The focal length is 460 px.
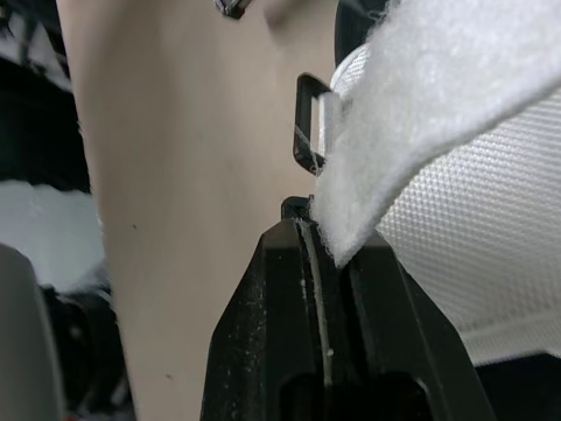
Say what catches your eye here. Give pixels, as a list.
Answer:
- white strap [464,56]

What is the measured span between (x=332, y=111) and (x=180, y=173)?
149mm

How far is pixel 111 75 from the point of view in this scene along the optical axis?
295mm

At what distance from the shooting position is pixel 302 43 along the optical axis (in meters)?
0.213

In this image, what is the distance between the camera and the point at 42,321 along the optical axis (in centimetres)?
30.1

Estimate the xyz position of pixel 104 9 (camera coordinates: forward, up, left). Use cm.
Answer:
(30.8, 14.0, 12.3)

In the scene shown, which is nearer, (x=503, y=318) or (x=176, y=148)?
(x=503, y=318)

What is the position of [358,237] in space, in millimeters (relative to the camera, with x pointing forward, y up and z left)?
(67, -4, -11)

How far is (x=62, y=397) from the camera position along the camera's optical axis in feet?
0.967

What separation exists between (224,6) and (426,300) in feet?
0.518

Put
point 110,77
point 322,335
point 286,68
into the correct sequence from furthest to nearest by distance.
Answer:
point 110,77 → point 286,68 → point 322,335

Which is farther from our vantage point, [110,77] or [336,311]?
[110,77]

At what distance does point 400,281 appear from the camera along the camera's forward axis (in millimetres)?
68

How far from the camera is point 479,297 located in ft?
0.363

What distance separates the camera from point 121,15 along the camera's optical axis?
11.65 inches

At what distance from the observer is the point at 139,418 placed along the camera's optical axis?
0.814 feet

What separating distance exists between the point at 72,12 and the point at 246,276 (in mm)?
341

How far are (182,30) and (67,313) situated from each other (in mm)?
211
